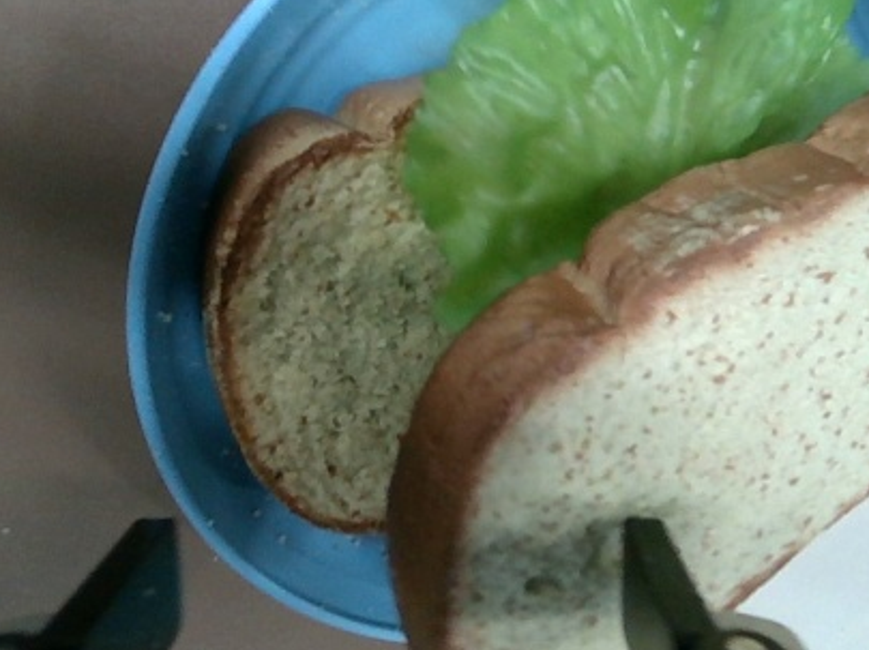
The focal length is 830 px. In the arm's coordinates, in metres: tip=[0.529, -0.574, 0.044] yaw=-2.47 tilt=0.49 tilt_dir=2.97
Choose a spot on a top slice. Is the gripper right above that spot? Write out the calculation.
Top slice: pixel (734, 370)
Going straight down, the gripper lands at: (401, 542)
Gap right in the picture: about 0.047 m
Gap up in the picture: about 0.049 m
Picture right, in the arm's axes = (cos(yaw), sin(yaw)) = (cos(-2.47), sin(-2.47)) = (-0.783, -0.622)
Picture up, in the arm's axes = (-sin(yaw), cos(yaw)) = (0.622, -0.783)
Move = gap right * picture right + gap up * picture up = 0.047 * (-0.783, -0.622) + 0.049 * (0.622, -0.783) = (-0.006, -0.068) m
Goal = tip + move = (0.529, -0.574) + (-0.006, -0.068) = (0.523, -0.642) m
Distance to move = sqrt((-0.006)^2 + (-0.068)^2) = 0.068 m
Lined up (within 0.02 m)? 0.068 >= 0.02, so no
